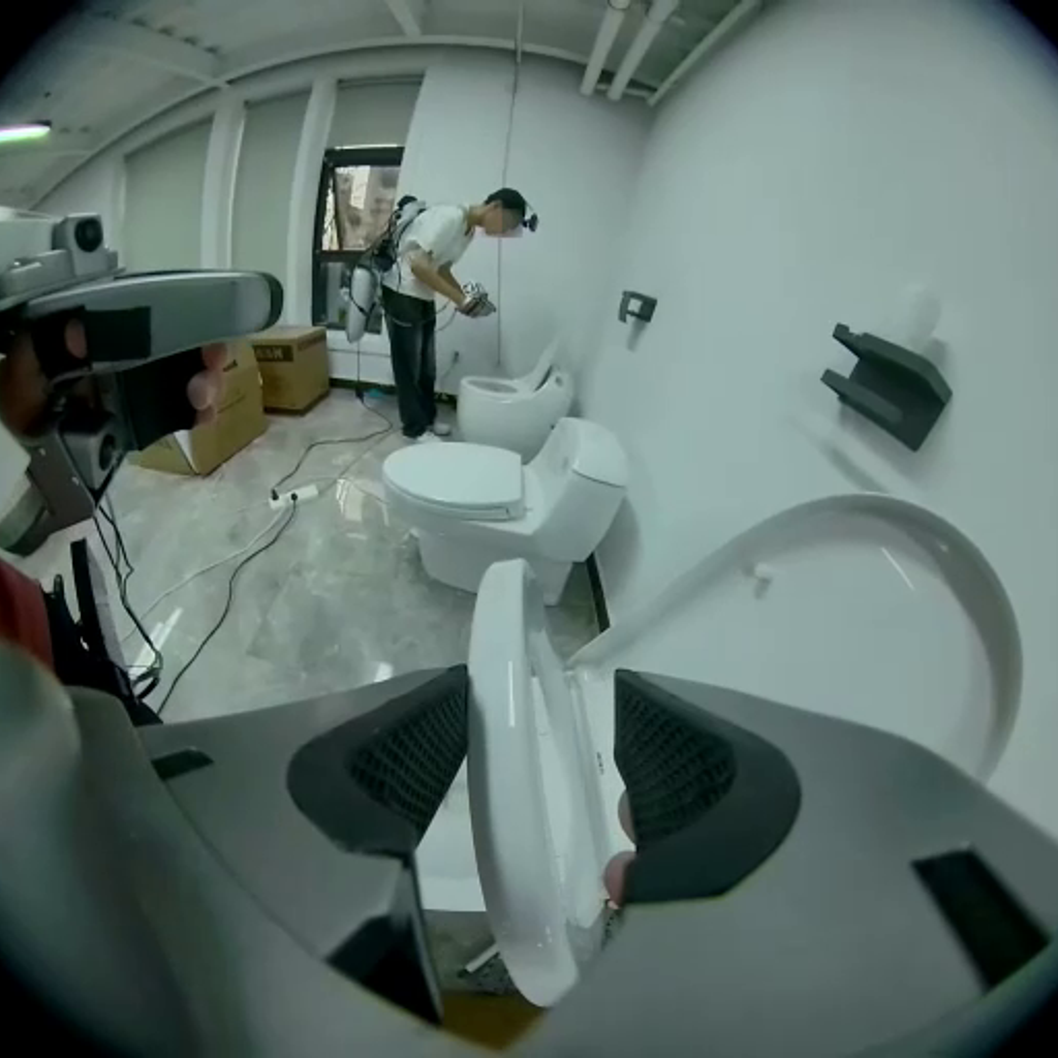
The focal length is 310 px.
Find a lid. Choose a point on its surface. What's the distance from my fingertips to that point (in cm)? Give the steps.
Where the fingertips would meet: at (525, 667), depth ≈ 10.7 cm
Lid: at (445, 476), depth ≈ 89.9 cm
Forward = object depth - fingertip depth = 89.9 - 10.7 = 79.2 cm
Right of the fingertips ≈ -28.9 cm
Down from the fingertips ≈ -18.7 cm
Distance = √(forward² + right² + down²) = √(79.2² + (-28.9)² + (-18.7)²) = 86.4 cm
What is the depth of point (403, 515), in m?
0.885
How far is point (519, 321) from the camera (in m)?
1.923
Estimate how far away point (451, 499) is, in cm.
82.8
